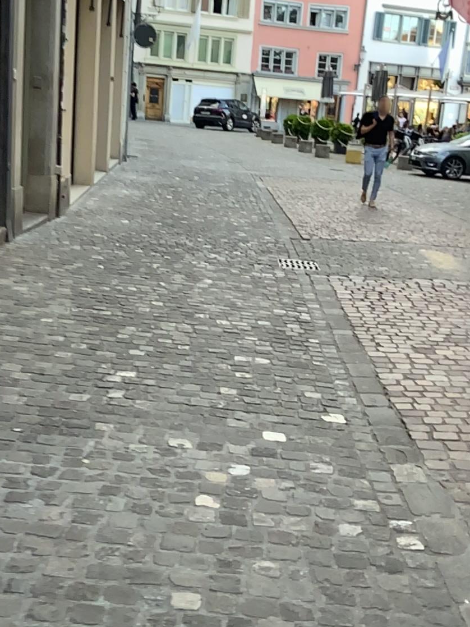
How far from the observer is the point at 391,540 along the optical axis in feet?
9.50

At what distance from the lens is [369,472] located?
3424 mm

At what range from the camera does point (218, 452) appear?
3477mm

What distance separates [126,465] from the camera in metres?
3.28

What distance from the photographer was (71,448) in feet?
11.1

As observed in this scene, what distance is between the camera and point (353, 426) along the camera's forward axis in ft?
12.8

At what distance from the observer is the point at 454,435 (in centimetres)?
386

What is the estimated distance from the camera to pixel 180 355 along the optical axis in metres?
4.69
